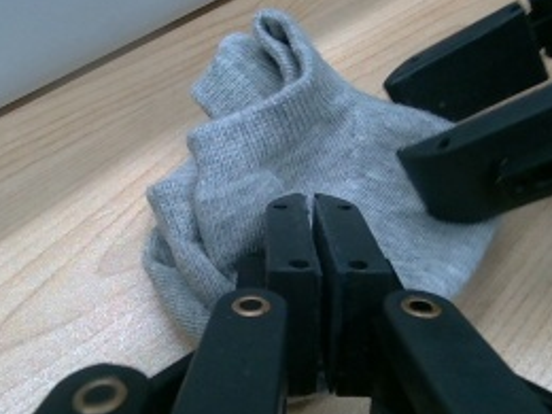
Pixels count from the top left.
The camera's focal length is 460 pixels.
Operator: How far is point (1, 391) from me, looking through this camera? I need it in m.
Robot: 0.100 m.
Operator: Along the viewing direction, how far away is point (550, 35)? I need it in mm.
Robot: 126 mm.
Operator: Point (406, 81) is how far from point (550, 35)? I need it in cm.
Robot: 4.0 cm.
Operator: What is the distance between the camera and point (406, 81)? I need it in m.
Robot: 0.131 m.
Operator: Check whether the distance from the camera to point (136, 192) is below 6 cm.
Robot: No.
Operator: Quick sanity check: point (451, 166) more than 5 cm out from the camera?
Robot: Yes.
